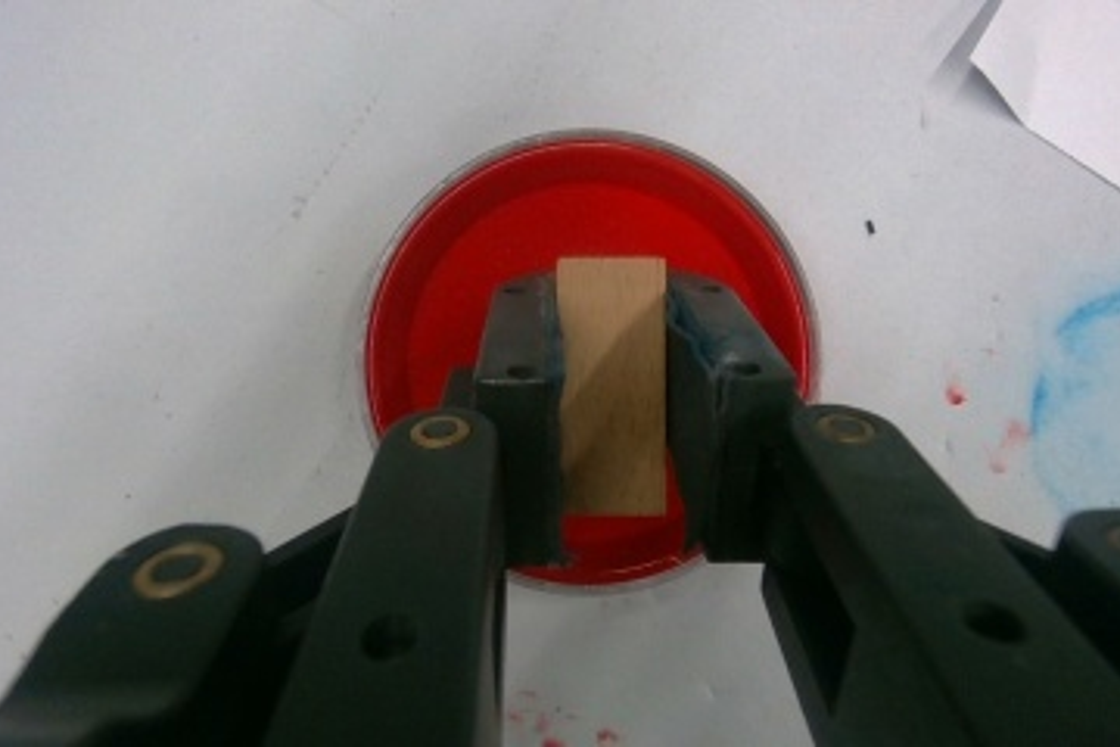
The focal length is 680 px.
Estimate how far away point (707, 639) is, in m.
0.129
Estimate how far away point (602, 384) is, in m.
0.099
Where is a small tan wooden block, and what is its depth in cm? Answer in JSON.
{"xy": [611, 287], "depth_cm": 9.8}
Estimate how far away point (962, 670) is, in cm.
4.7
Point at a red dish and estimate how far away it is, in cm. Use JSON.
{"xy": [589, 194], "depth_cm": 11.8}
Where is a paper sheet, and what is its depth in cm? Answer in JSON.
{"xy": [1106, 70], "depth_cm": 12.5}
